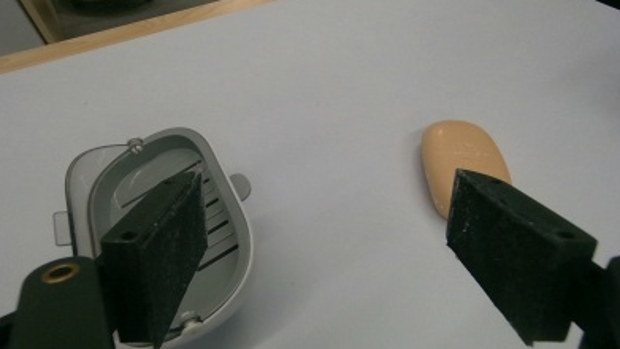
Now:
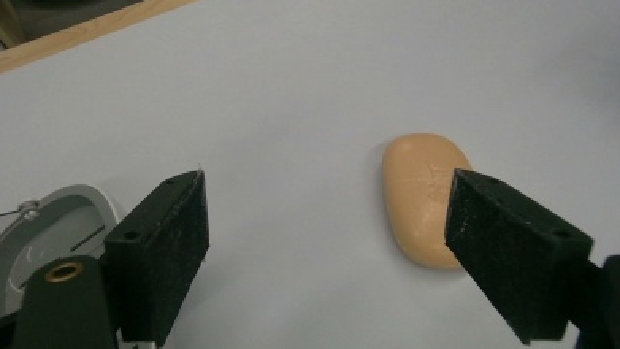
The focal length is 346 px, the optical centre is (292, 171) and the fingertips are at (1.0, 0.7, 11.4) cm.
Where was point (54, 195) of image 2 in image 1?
[157, 135]
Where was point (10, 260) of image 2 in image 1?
[115, 184]
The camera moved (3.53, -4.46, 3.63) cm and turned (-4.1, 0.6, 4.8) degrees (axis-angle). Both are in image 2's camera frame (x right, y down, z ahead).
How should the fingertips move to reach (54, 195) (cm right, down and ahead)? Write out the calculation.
In image 1: (157, 135)
Lens distortion: small
Without the rotation = (157, 135) rotated by (4.1, -0.6, -4.8) degrees = (148, 121)
Shift in x = 148 - 54 = 94 px
Pixels from centre = 148 - 292 = -144 px
Depth = (focal length · move right - pixels from centre · move ahead) / shift = (346 · 3.53 - (-144) · 3.63) / 94 = (1221.38 - (-522.72)) / 94 = 1744.1 / 94 = 18.6 cm
Right of the camera ≈ -13.0 cm
Down from the camera ≈ 1.3 cm
From the fingertips = (right, down, depth) - fingertips = (-13.0, 1.3, 18.6) - (1.0, 0.7, 11.4) = (-14.0, 0.6, 7.2) cm
Would the fingertips close on that exact spot? no
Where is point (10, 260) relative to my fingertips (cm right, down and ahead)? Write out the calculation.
In image 1: (115, 184)
Lens distortion: small
Without the rotation = (115, 184) rotated by (4.1, -0.6, -4.8) degrees = (111, 174)
Shift in x = 111 - 10 = 101 px
Pixels from centre = 111 - 292 = -181 px
Depth = (focal length · move right - pixels from centre · move ahead) / shift = (346 · 3.53 - (-181) · 3.63) / 101 = (1221.38 - (-657.03)) / 101 = 1878.41 / 101 = 18.6 cm
Right of the camera ≈ -15.4 cm
Down from the camera ≈ 4.9 cm
From the fingertips = (right, down, depth) - fingertips = (-15.4, 4.9, 18.6) - (1.0, 0.7, 11.4) = (-16.4, 4.2, 7.2) cm
Would the fingertips close on that exact spot? no
